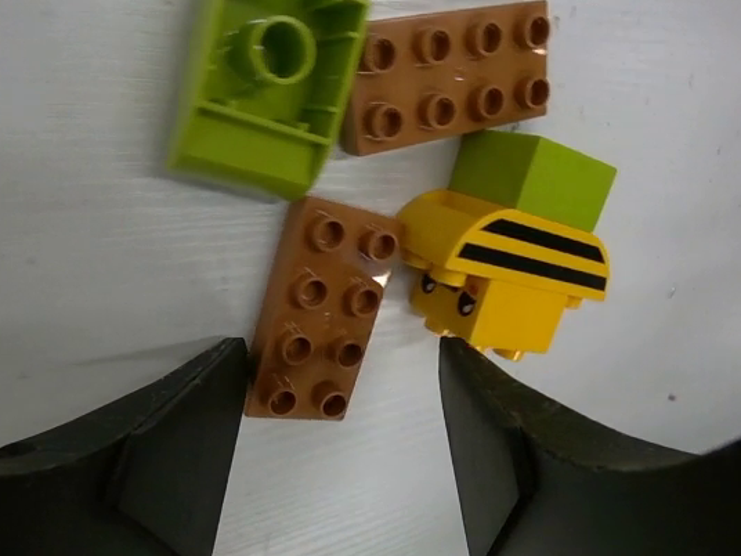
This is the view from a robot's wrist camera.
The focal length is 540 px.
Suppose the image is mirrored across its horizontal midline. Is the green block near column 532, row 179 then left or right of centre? Right
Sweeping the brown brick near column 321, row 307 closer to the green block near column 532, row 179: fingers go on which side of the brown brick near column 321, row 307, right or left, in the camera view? Left
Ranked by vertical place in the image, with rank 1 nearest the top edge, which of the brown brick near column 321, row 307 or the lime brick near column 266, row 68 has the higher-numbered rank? The brown brick
